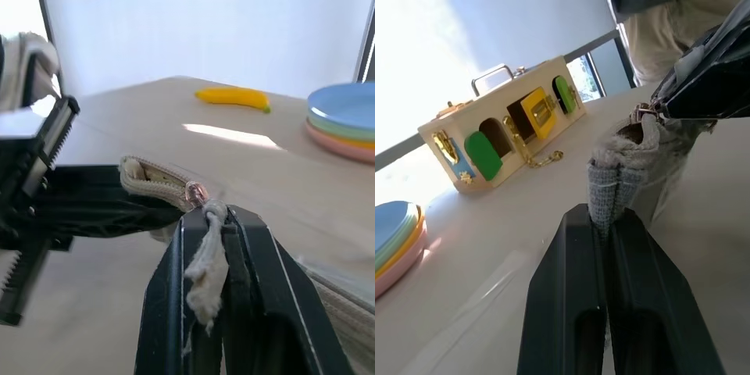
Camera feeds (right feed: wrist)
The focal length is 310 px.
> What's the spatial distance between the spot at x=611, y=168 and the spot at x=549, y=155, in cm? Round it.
About 41 cm.
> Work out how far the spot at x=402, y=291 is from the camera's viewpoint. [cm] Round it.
About 33 cm.
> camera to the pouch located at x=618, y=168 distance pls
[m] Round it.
About 0.08 m.
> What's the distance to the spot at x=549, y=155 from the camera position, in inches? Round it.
About 19 in.
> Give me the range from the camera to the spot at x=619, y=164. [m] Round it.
About 0.08 m.
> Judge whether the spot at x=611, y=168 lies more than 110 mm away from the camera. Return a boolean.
False
